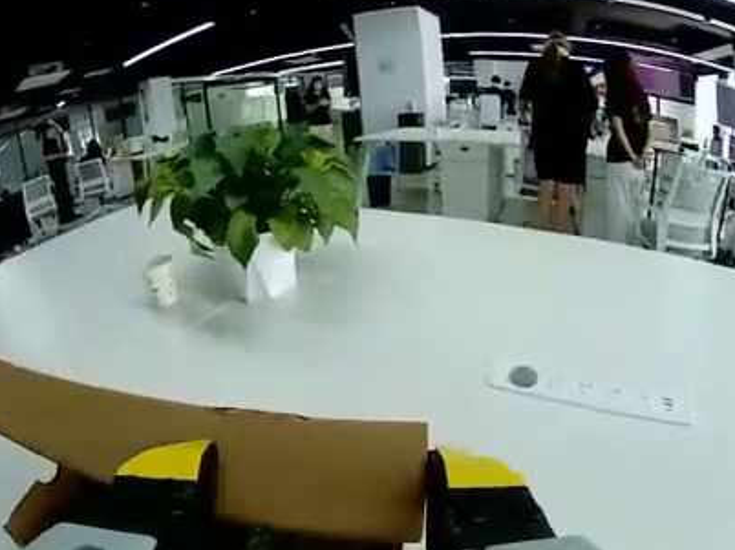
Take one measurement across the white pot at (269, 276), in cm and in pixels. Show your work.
Real size ~ 13.1 cm
Edge pixels: (226, 280), (295, 257)
Size in the image = sqrt((295 - 226)**2 + (280 - 257)**2) = 73 px
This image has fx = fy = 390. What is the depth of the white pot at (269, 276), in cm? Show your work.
Depth = focal length * real size / size in the image = 390 * 13.1 / 73 = 70.0 cm
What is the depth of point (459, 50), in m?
5.355
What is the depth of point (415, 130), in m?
3.828
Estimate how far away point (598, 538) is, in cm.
20.8
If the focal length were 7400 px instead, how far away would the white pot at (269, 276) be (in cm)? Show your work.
Depth = focal length * real size / size in the image = 7400 * 13.1 / 73 = 1327.9 cm
